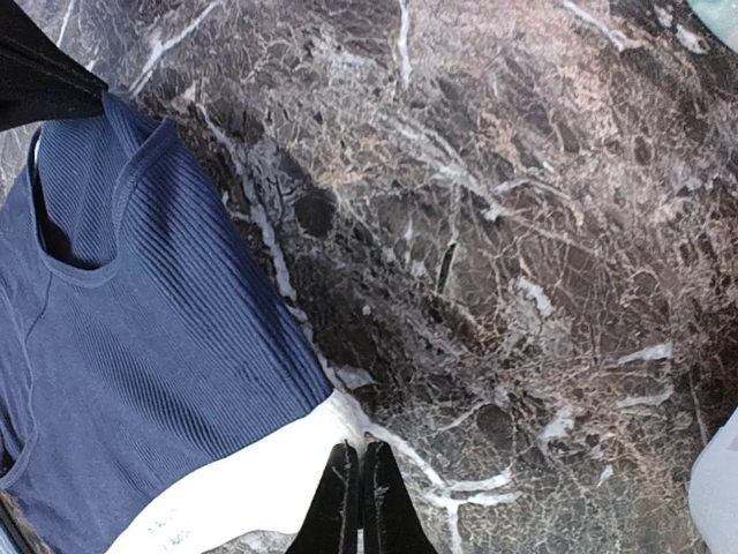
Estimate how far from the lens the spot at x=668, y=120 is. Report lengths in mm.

107 mm

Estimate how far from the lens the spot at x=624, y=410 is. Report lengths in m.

0.113 m

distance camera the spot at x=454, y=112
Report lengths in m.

0.126 m

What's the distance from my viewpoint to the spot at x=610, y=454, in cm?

11.4 cm

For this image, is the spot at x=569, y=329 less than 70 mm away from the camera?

no

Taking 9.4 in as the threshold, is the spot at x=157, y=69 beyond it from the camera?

no

